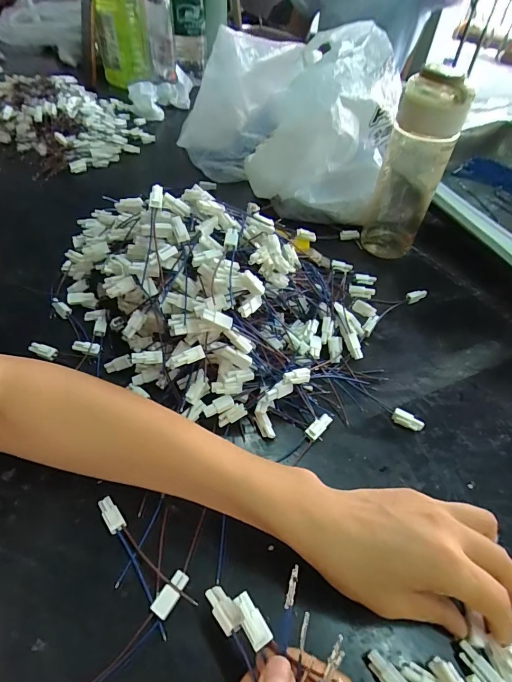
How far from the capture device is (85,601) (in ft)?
0.776

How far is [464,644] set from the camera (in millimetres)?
227

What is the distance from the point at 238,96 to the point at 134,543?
0.605 m

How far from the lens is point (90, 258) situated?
383 millimetres

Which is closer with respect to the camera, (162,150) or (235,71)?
(235,71)

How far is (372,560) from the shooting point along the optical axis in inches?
8.24

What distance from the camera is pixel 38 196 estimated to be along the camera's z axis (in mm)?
583

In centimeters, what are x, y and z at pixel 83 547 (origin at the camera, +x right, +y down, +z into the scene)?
(-11.5, 13.9, 25.7)

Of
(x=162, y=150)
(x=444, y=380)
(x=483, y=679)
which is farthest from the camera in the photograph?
(x=162, y=150)

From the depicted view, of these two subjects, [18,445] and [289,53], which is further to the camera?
[289,53]

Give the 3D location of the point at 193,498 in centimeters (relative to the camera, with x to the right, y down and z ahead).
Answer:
(-4.0, 10.2, 24.8)

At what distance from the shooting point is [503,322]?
43.2 centimetres

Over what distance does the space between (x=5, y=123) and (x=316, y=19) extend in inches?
52.53

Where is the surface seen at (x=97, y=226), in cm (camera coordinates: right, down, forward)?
(-19.6, -14.3, 47.6)

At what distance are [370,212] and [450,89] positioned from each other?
16.2 cm

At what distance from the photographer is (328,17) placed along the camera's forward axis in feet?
4.460

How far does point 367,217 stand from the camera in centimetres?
51.6

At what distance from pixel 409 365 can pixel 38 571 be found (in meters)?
0.345

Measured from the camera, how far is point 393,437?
326 millimetres

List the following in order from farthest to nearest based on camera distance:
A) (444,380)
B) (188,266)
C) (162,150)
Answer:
(162,150), (444,380), (188,266)

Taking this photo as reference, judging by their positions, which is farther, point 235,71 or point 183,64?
point 183,64

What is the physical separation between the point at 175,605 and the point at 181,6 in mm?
1087

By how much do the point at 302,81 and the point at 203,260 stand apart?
0.955 feet
